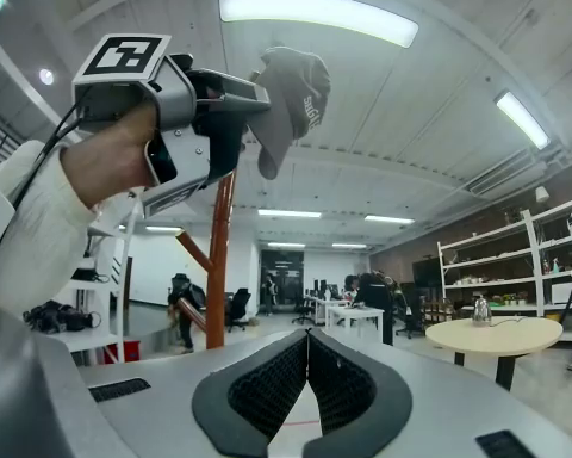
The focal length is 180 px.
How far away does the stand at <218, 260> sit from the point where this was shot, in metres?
about 0.24 m
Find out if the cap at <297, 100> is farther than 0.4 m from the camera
no
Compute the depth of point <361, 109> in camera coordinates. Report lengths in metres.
about 1.32 m
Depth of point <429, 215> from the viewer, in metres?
about 2.97 m
